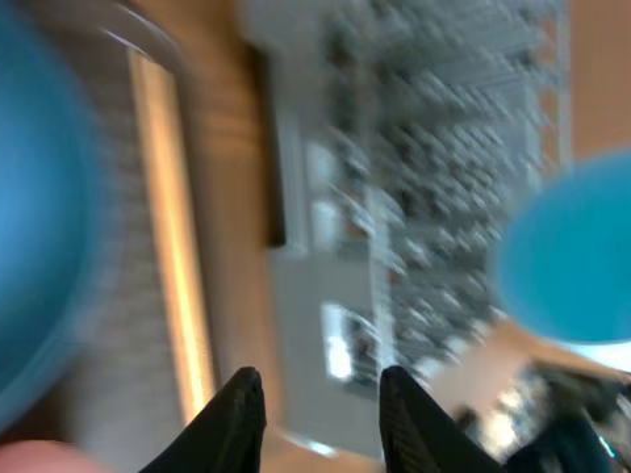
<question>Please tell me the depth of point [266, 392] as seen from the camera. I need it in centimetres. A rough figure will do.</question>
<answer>Point [266, 392] lies at roughly 33 centimetres from the camera.</answer>
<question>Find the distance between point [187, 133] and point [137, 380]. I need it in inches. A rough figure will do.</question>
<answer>The 3D distance between point [187, 133] and point [137, 380] comes to 6 inches.</answer>
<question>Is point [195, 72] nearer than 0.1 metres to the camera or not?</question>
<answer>No.</answer>
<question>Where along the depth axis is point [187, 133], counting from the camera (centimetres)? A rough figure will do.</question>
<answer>Point [187, 133] lies at roughly 28 centimetres from the camera.</answer>
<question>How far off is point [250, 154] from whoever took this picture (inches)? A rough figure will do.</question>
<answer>Seen from the camera, point [250, 154] lies at a depth of 12 inches.</answer>
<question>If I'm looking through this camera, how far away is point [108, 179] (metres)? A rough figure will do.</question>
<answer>Measured from the camera, point [108, 179] is 0.24 metres away.</answer>
